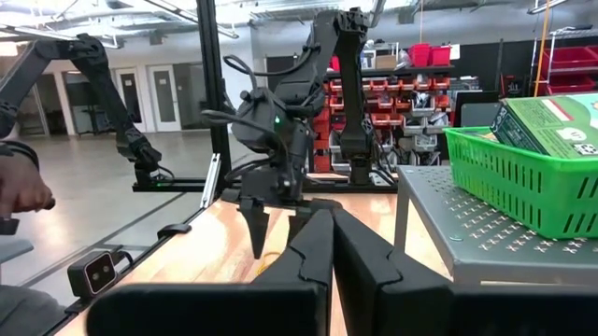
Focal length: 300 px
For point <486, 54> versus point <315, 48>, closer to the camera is point <315, 48>.
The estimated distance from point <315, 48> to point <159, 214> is 2.80 m.
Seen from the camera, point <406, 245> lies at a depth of 0.50 m.
